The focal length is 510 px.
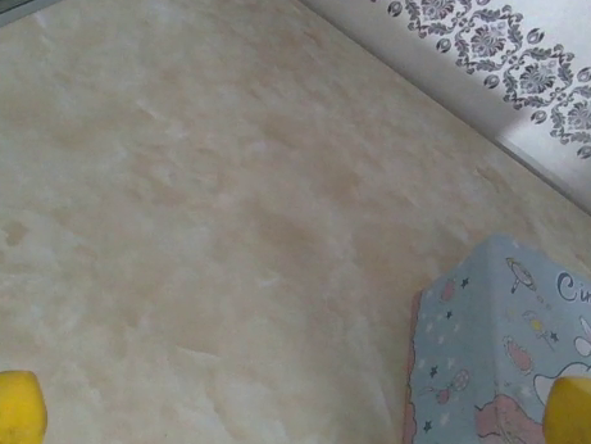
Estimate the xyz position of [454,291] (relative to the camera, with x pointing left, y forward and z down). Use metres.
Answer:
(-0.094, 0.300, 0.041)

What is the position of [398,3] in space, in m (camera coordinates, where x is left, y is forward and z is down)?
(-0.100, 0.487, -0.213)

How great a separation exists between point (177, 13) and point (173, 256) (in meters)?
0.23

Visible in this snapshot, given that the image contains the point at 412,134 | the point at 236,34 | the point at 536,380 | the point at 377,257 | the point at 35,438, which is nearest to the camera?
the point at 35,438

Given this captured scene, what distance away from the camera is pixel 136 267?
0.867ft

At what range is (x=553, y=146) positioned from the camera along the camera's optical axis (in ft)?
1.69

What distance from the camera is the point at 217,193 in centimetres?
31.8

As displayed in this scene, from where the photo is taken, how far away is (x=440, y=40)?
49.4 cm

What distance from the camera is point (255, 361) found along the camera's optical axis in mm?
266

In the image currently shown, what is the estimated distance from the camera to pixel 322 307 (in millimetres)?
305

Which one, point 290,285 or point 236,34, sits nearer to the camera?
point 290,285

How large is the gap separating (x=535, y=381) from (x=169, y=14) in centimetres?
35.8

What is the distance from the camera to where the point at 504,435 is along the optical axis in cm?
21.7

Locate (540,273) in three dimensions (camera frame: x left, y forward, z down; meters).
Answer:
(-0.142, 0.292, 0.030)

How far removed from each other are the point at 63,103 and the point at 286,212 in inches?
6.04

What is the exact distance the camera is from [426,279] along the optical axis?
36.0 cm

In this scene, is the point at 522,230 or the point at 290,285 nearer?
the point at 290,285

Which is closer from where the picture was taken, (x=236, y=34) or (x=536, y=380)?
(x=536, y=380)

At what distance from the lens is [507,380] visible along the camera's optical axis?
23.5cm

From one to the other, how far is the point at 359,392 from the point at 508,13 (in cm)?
37.0

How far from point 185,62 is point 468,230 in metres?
0.26

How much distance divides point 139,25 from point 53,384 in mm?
269

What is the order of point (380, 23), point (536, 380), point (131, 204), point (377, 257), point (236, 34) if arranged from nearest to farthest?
point (536, 380) < point (131, 204) < point (377, 257) < point (236, 34) < point (380, 23)
